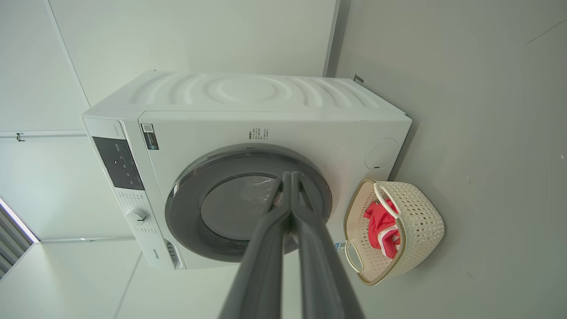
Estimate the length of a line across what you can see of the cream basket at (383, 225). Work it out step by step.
Actual size ≈ 22.4 cm
Edge pixels: (356, 189), (414, 266)
Size in the image = √((414 - 356)² + (266 - 189)²) = 96 px
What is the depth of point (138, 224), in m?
0.560
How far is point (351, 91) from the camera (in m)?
0.655
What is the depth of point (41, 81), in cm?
78.2
